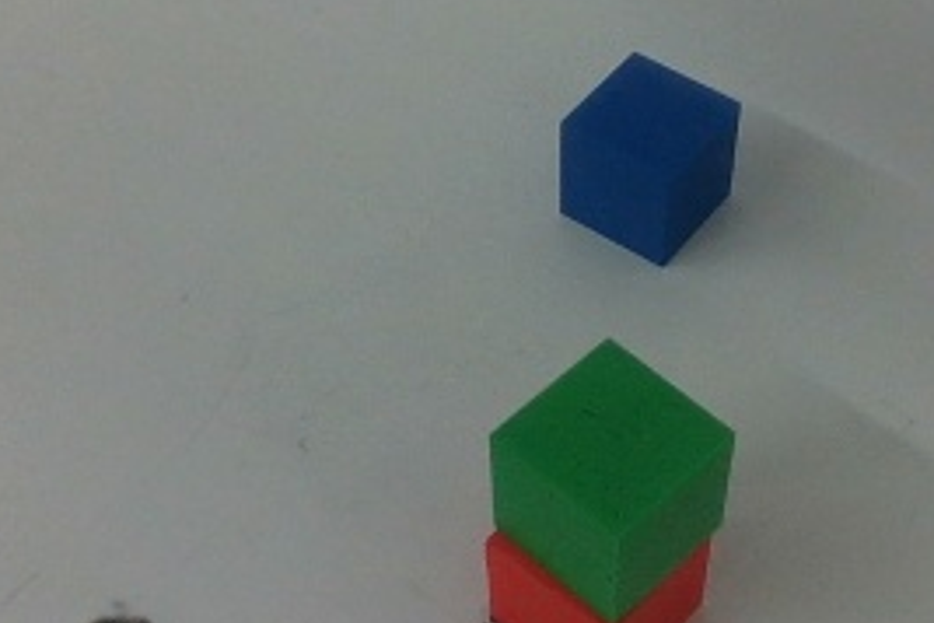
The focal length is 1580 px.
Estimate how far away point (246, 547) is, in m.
0.53
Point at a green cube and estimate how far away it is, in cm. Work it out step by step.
Pixel: (613, 456)
Edge pixels: (537, 557), (680, 394)
Span in the image = √((680 - 537)² + (557 - 394)²) = 217 px
True span ≈ 6.4 cm
Distance = focal length · true span / span in the image = 1580 · 6.4 / 217 = 46.6 cm
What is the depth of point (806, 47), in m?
0.68
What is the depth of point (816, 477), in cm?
55.3
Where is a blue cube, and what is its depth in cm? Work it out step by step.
Pixel: (652, 131)
Edge pixels: (606, 237), (686, 77)
Span in the image = √((686 - 606)² + (237 - 77)²) = 179 px
True span ≈ 6.7 cm
Distance = focal length · true span / span in the image = 1580 · 6.7 / 179 = 59.1 cm
